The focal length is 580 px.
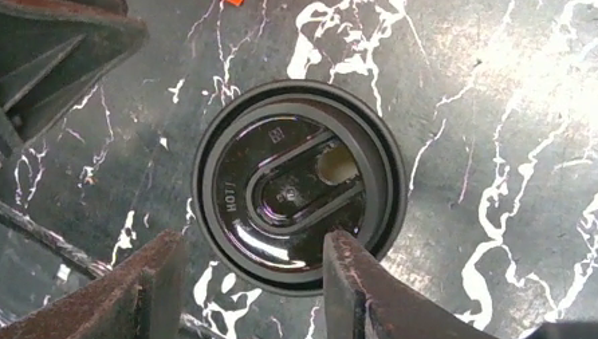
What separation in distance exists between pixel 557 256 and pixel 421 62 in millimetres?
129

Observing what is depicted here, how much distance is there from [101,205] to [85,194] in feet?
0.05

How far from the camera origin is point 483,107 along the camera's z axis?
32.3 centimetres

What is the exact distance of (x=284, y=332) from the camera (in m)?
0.36

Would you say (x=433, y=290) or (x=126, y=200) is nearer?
(x=433, y=290)

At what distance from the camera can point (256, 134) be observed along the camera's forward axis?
0.23 m

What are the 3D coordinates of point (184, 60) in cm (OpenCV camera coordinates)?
(-7.3, -6.9, 36.9)

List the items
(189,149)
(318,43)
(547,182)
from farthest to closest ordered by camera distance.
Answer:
1. (189,149)
2. (318,43)
3. (547,182)

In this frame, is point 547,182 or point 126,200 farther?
point 126,200

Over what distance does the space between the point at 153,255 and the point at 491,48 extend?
10.01 inches

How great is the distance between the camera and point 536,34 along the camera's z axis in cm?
31.4

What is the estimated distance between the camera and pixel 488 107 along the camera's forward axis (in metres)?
0.32

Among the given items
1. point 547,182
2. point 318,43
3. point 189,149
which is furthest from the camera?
point 189,149

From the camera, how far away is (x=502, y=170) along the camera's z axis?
1.059ft

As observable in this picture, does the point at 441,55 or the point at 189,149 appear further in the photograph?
the point at 189,149

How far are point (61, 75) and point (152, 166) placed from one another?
138 millimetres

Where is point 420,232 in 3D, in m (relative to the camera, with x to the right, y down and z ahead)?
(0.069, 0.036, 0.337)

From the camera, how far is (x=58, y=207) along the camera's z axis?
0.40 meters

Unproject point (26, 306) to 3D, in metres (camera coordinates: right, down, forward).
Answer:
(-0.201, 0.101, 0.419)

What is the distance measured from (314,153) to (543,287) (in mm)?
176

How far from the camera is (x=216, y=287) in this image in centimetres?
37.3

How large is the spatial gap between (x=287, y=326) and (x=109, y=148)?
167mm

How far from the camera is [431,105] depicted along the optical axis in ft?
1.09
